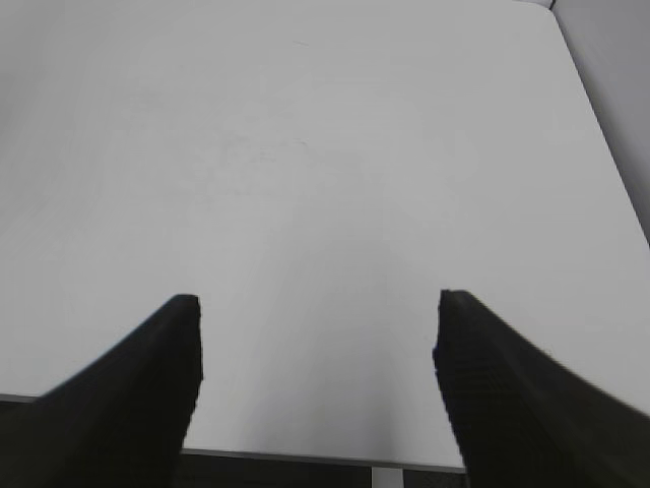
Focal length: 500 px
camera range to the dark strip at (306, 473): 332 millimeters
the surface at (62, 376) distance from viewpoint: 334 millimeters
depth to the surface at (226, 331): 363 millimeters
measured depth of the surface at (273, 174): 459 millimeters
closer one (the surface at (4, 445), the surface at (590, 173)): the surface at (4, 445)
